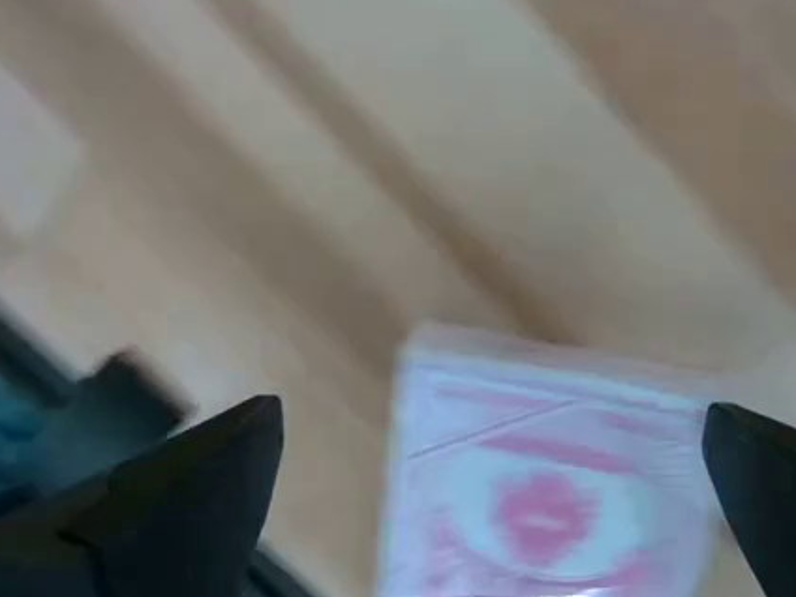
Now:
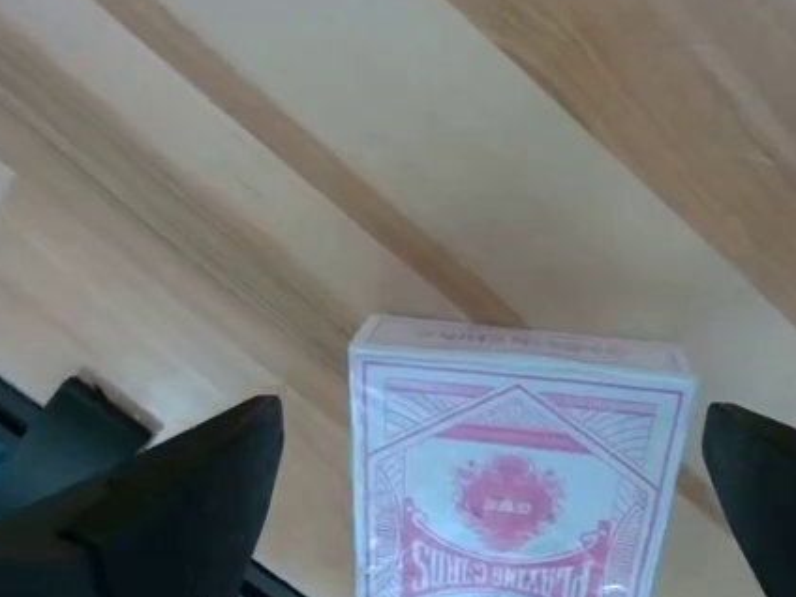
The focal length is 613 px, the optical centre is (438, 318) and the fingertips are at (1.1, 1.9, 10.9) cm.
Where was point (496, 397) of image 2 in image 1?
[543, 411]
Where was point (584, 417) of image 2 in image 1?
[632, 438]
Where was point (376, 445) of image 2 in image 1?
[416, 449]
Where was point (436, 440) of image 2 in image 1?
[478, 449]
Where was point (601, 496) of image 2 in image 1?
[637, 518]
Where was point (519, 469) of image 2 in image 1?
[558, 485]
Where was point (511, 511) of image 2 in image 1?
[546, 526]
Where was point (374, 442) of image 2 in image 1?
[415, 446]
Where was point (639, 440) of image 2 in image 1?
[680, 466]
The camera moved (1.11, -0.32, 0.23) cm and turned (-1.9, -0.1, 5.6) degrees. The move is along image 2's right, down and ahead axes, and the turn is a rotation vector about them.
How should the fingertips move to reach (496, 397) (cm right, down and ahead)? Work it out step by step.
In image 1: (543, 411)
Lens distortion: small
Without the rotation = (543, 411) rotated by (1.9, 0.1, -5.6) degrees = (551, 380)
Disparity in x = 551 − 496 = 55 px
Pixels from centre = 551 − 438 = 113 px
Depth = (focal length × move right − pixels from centre × move ahead) ÷ disparity = (613 × 1.11 − 113 × 0.23) ÷ 55 = (680.43 − 25.99) ÷ 55 = 654.44 ÷ 55 = 11.9 cm
Right of the camera = (x − centre x) × depth ÷ focal length = (496 − 438) × 11.9 ÷ 613 = 1.1 cm
Down from the camera = (y − centre y) × depth ÷ focal length = (397 − 318) × 11.9 ÷ 613 = 1.5 cm
From the fingertips = (right, down, depth) − fingertips = (1.1, 1.5, 11.9) − (1.1, 1.9, 10.9) = (0.0, -0.4, 1.0) cm
Between the fingers? maybe
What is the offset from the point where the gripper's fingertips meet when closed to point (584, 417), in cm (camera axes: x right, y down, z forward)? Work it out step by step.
In image 1: (632, 438)
Lens distortion: small
Without the rotation = (632, 438) rotated by (1.9, 0.1, -5.6) degrees = (642, 398)
Disparity in x = 642 − 584 = 58 px
Pixels from centre = 642 − 438 = 204 px
Depth = (focal length × move right − pixels from centre × move ahead) ÷ disparity = (613 × 1.11 − 204 × 0.23) ÷ 58 = (680.43 − 46.92) ÷ 58 = 633.51 ÷ 58 = 10.9 cm
Right of the camera = (x − centre x) × depth ÷ focal length = (584 − 438) × 10.9 ÷ 613 = 2.6 cm
Down from the camera = (y − centre y) × depth ÷ focal length = (417 − 318) × 10.9 ÷ 613 = 1.8 cm
From the fingertips = (right, down, depth) − fingertips = (2.6, 1.8, 10.9) − (1.1, 1.9, 10.9) = (1.5, -0.1, 0.0) cm
Between the fingers? yes
